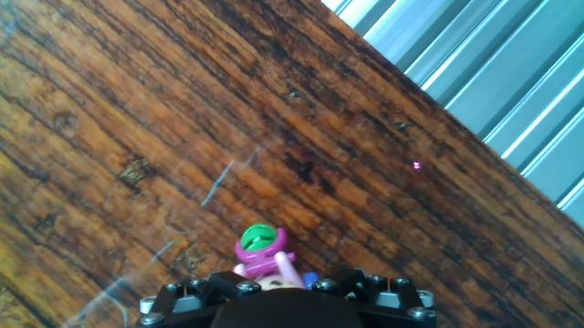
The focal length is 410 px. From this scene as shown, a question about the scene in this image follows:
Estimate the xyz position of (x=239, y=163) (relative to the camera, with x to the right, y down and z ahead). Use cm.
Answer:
(-4.1, 0.3, 30.7)

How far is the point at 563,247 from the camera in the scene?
0.318 meters

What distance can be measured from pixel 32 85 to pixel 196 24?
126mm

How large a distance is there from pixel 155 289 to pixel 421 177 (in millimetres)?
218

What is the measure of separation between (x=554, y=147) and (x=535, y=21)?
0.310ft

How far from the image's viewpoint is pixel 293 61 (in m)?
0.301

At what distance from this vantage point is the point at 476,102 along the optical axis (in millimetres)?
308

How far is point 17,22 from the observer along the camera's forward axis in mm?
294

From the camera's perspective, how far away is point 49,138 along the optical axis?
0.302 meters

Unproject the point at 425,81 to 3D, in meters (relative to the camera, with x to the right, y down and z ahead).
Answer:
(0.097, -0.058, 0.306)

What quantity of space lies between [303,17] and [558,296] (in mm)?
290

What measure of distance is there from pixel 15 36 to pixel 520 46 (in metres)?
0.366

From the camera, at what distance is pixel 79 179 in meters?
0.305

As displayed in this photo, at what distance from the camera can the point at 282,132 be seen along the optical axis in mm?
306

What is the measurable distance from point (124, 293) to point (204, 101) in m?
0.158

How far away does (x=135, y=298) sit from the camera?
1.031 feet

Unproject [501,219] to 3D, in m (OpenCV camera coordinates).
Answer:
(0.157, 0.045, 0.315)

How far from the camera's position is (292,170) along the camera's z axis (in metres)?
0.308
